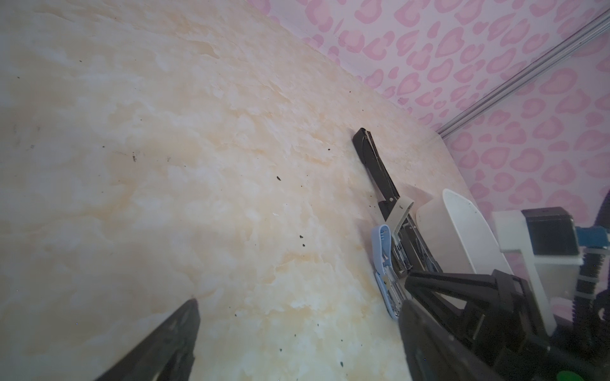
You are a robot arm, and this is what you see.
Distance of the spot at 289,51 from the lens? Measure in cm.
About 44.9 cm from the camera.

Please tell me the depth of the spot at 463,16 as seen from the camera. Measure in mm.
Around 540 mm.

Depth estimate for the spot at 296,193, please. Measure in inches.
Looks like 10.9 in.

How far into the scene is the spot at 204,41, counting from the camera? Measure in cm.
About 31.4 cm from the camera.

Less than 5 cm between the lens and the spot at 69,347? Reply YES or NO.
NO

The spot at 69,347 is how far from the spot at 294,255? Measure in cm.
Just about 17.1 cm.

